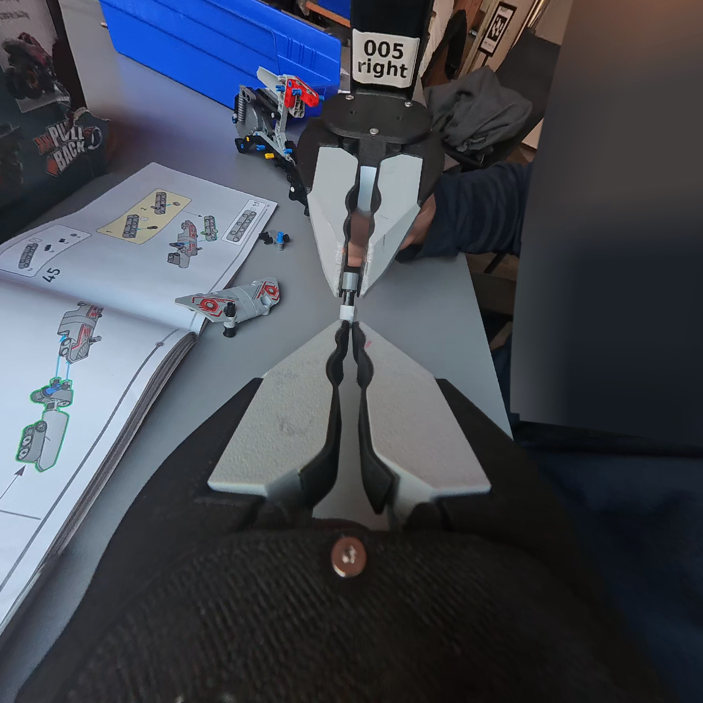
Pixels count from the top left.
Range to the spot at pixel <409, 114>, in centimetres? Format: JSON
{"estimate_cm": 19.4}
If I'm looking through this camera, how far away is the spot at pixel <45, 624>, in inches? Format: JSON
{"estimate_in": 4.2}
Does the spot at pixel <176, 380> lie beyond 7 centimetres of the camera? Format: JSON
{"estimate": true}
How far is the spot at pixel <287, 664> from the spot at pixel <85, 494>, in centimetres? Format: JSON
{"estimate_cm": 13.4}
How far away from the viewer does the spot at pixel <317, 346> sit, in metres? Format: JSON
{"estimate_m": 0.112}
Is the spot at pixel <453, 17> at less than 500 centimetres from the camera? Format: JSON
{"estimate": true}
